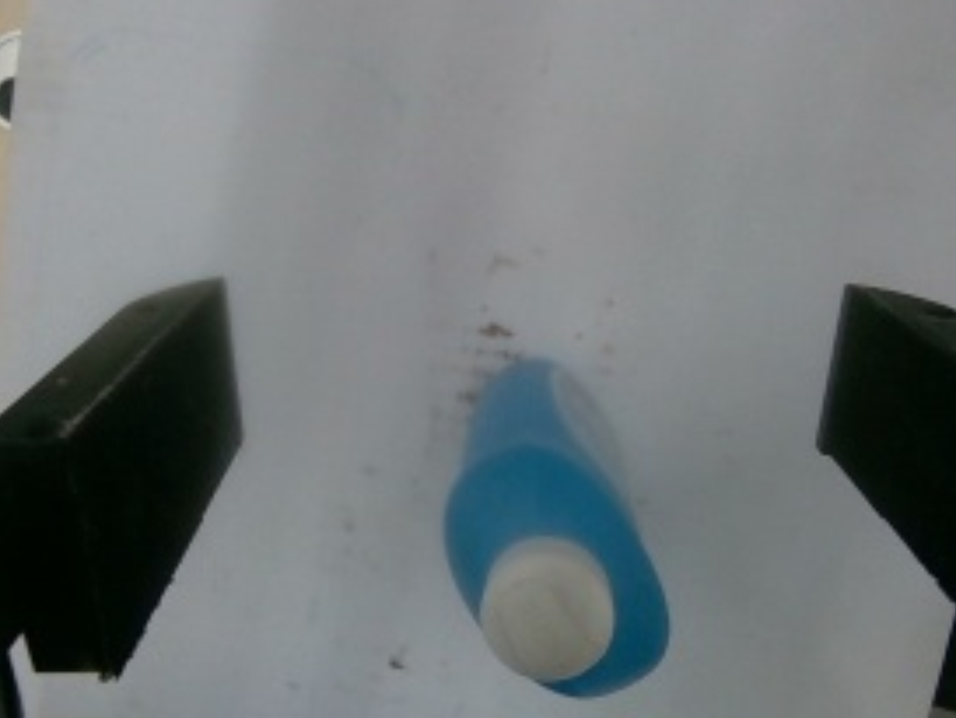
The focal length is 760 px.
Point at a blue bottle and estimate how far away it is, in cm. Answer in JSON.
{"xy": [555, 555], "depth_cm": 18.7}
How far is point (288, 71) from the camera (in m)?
0.37
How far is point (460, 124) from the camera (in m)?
0.36
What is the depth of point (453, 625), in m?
0.38
